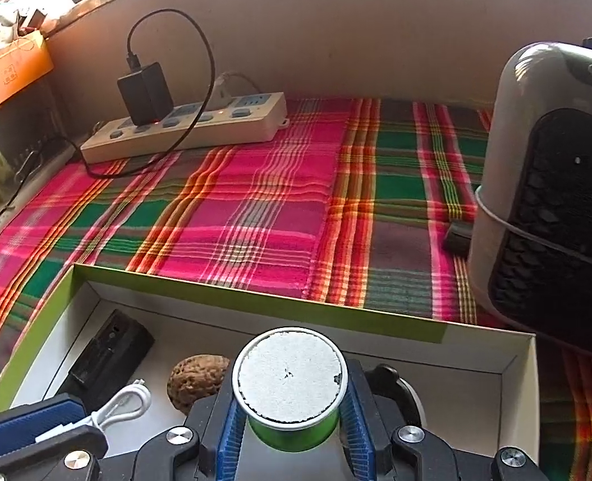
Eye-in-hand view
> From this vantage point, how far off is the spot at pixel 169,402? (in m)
around 0.142 metres
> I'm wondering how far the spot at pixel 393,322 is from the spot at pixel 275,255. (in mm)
around 97 millimetres
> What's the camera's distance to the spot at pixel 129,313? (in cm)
around 18.4 centimetres
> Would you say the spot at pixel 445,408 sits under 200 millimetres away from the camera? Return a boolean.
true
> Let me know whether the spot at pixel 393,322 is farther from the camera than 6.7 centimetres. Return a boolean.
true
